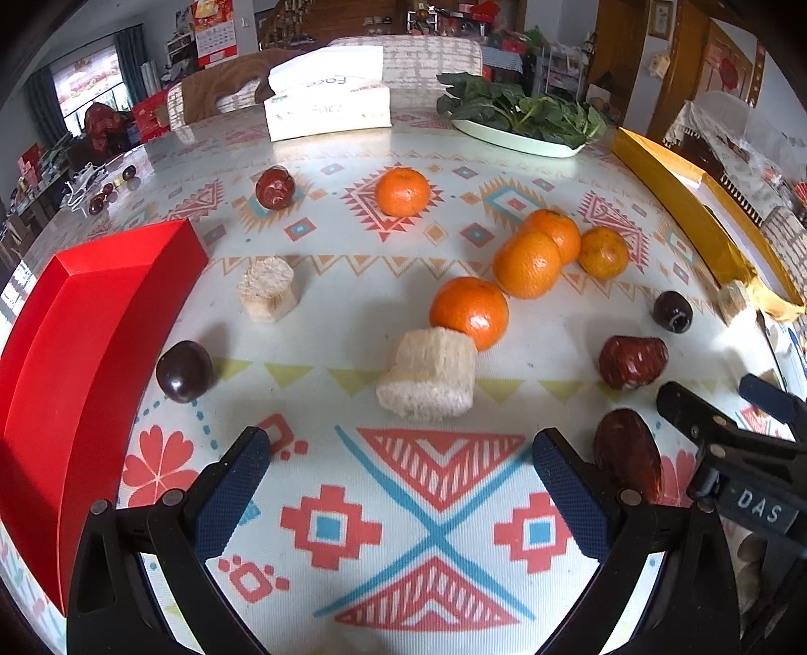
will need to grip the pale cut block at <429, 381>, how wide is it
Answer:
around 30mm
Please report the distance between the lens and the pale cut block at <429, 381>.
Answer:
around 96mm
